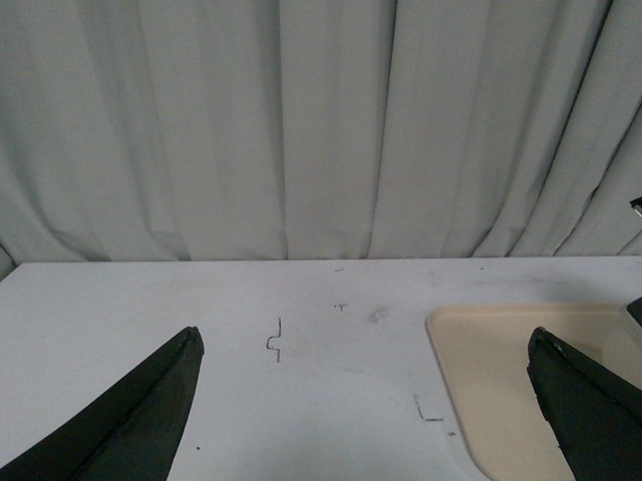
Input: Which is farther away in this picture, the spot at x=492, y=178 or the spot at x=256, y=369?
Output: The spot at x=492, y=178.
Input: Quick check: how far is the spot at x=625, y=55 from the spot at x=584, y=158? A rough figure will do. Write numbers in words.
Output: Twelve centimetres.
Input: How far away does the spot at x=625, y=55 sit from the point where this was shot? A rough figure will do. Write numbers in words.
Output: Forty-two centimetres.
